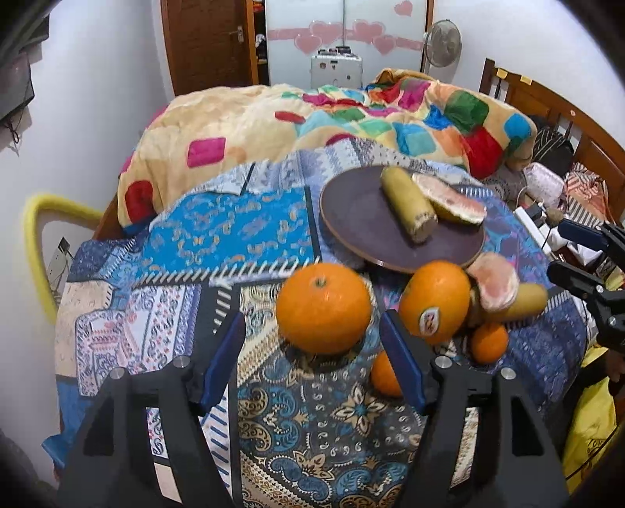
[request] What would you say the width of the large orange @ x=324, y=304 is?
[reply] 6.3cm.
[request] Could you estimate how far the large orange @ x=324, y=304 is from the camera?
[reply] 14.3cm.
